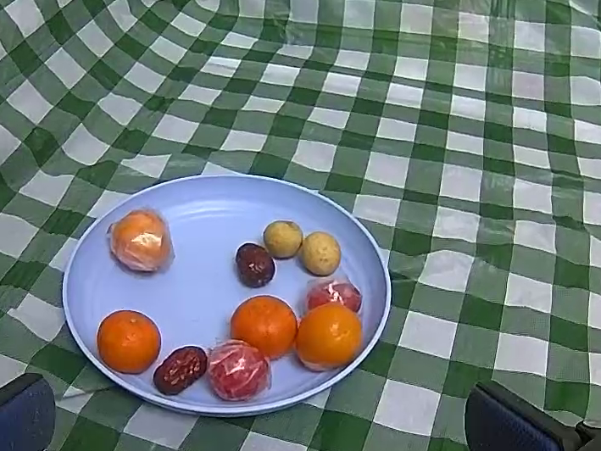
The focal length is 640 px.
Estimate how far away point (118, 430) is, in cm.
32.0
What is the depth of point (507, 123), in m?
0.55
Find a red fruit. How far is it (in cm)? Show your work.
Pixel: (240, 371)
Edge pixels: (208, 370), (269, 370)
Apparent span = 269 - 208 = 61 px
Physical span ≈ 3.2 cm
Depth = focal length · physical span / apparent span = 640 · 3.2 / 61 = 33.6 cm
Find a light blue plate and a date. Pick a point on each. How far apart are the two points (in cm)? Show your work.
Light blue plate: at (212, 214), depth ≈ 44.3 cm
Date: at (183, 368), depth ≈ 33.3 cm
Difference in the image plane ≈ 8.5 cm
Depth difference = 44.3 - 33.3 = 11.0 cm
Total distance = √(difference in the image plane² + depth difference²) = √(8.5² + 11.0²) = 13.9 cm
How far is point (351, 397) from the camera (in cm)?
34.1
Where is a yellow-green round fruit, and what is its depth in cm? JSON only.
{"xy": [319, 253], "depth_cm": 40.3}
